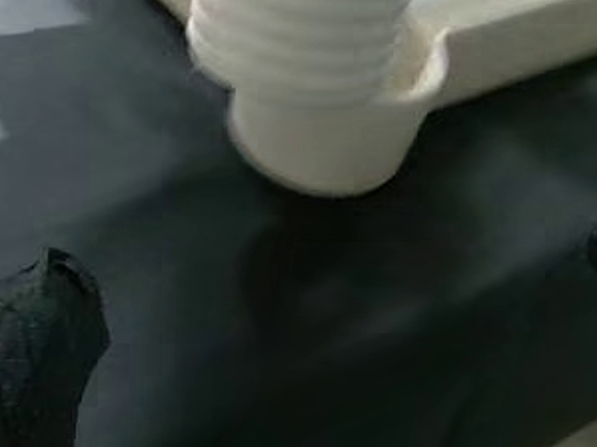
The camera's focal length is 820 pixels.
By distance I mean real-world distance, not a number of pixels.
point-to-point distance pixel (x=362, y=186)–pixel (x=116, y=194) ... 5.9 centimetres
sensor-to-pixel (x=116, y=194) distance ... 18.6 centimetres
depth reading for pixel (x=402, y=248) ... 19.8 centimetres
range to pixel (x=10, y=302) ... 8.3 centimetres
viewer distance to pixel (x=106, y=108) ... 20.5 centimetres
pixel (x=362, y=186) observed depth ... 20.0 centimetres
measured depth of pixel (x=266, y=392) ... 16.3 centimetres
